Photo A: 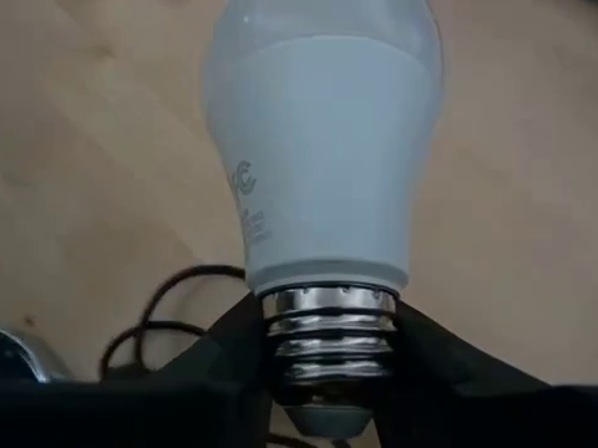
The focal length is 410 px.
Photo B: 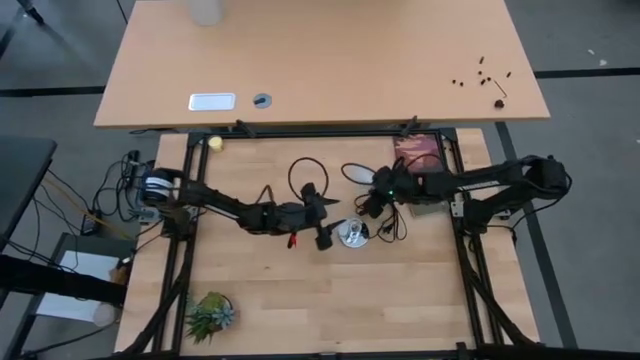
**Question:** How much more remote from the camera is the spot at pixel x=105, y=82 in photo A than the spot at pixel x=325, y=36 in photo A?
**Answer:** The spot at pixel x=105, y=82 in photo A is farther by 13.9 cm.

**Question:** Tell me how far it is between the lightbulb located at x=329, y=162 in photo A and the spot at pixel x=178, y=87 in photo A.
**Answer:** I get 16.8 cm.

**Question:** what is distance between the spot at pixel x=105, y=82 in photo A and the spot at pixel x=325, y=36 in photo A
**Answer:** That's roughly 18.3 cm.

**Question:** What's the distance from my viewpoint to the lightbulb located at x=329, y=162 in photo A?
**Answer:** Roughly 7.5 cm from the viewpoint.

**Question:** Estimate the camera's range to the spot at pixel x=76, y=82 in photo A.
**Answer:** The depth is 21.4 cm.

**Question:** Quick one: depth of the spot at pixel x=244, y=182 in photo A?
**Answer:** 8.2 cm or so.

